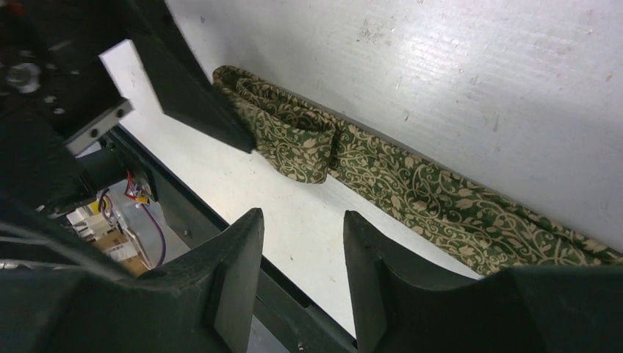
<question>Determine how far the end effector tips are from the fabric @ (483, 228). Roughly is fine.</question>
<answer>It measures 8 cm.</answer>
